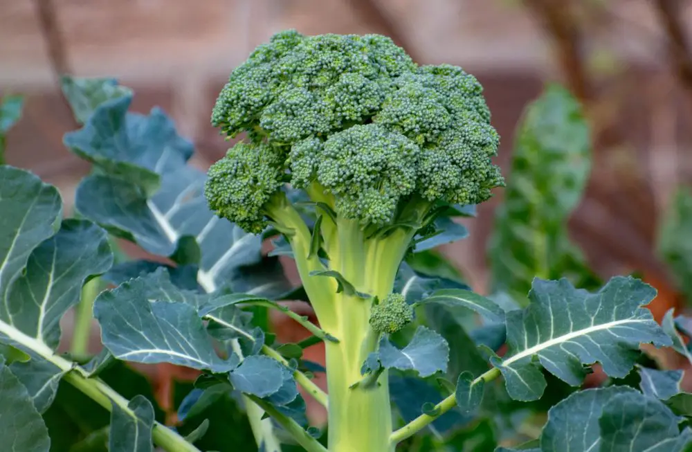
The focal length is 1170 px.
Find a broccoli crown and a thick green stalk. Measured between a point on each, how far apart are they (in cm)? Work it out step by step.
Broccoli crown: at (354, 128), depth ≈ 54.6 cm
Thick green stalk: at (304, 255), depth ≈ 57.8 cm
Difference in the image plane ≈ 6.5 cm
Depth difference = 57.8 - 54.6 = 3.2 cm
Total distance = √(difference in the image plane² + depth difference²) = √(6.5² + 3.2²) = 7.2 cm
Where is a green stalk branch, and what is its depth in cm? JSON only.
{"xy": [438, 409], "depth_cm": 54.5}
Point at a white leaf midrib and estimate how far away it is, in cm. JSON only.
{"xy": [567, 339], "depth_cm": 56.0}
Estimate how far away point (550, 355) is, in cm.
55.2
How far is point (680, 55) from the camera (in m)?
1.060
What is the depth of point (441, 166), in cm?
55.0
